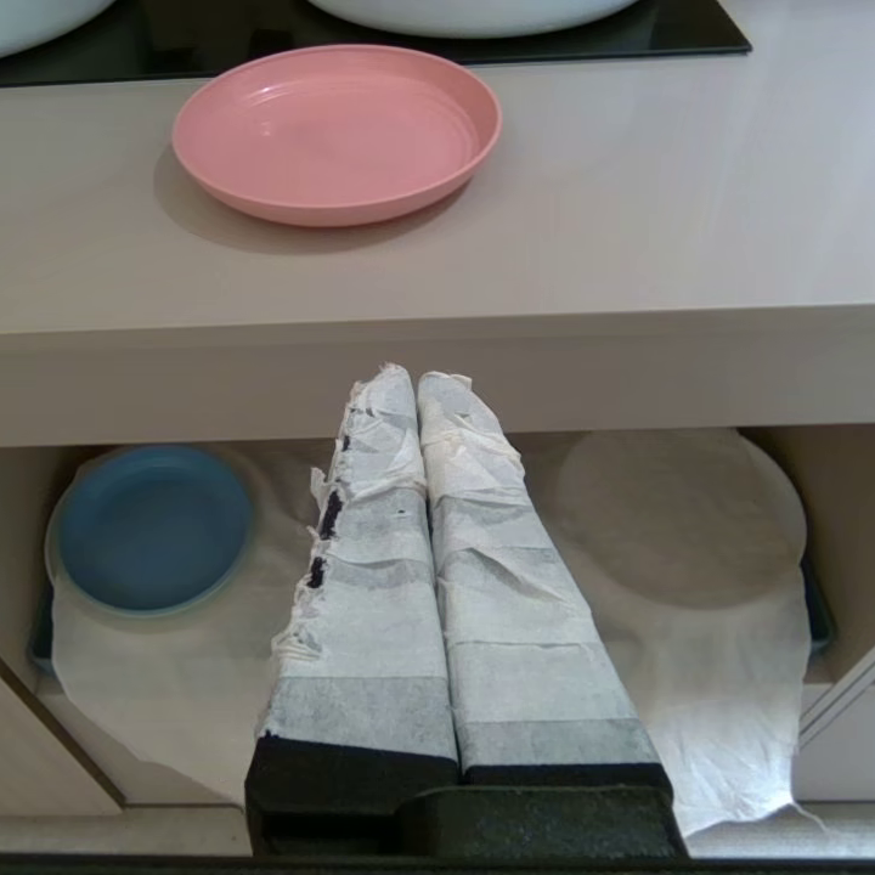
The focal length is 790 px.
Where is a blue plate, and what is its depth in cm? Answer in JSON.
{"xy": [153, 530], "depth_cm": 83.0}
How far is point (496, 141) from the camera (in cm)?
46.1
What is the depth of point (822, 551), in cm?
78.4
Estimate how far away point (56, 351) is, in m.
0.416
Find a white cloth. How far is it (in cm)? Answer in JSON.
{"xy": [178, 682], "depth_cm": 76.5}
